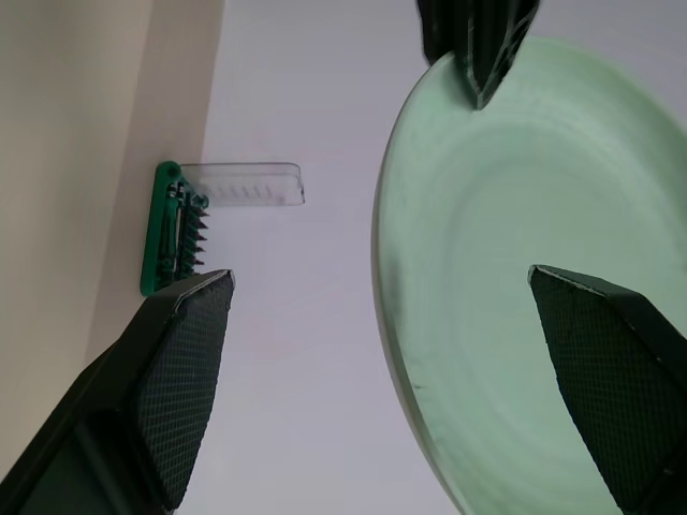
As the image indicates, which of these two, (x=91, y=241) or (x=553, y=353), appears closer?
(x=553, y=353)

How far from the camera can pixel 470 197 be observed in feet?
0.49

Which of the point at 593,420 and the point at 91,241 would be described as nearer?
the point at 593,420

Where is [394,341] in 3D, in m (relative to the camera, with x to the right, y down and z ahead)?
(0.015, 0.022, 0.115)

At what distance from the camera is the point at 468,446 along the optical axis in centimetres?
12.4

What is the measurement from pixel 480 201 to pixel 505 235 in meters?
0.01

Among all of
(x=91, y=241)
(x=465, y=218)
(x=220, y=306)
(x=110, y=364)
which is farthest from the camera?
(x=91, y=241)

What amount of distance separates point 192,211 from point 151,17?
21.2 cm

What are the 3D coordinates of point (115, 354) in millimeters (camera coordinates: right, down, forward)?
(-34, 15, 64)

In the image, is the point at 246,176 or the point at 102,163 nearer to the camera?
the point at 102,163

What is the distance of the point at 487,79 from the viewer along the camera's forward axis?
0.507 ft

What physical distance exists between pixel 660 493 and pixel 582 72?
166 millimetres

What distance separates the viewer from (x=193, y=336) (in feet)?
0.25

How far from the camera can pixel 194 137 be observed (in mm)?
585

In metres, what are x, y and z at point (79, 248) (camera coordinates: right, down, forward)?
(-0.207, -0.008, 0.335)

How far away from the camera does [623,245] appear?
0.604ft

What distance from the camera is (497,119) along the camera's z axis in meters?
0.17

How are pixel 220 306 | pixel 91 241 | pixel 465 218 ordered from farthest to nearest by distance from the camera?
pixel 91 241 > pixel 465 218 > pixel 220 306

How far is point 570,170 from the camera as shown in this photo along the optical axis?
176mm

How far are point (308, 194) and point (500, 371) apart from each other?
0.49 meters

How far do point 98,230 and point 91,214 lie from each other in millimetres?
16

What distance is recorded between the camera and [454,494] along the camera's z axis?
0.11 m

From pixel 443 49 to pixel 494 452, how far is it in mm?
132
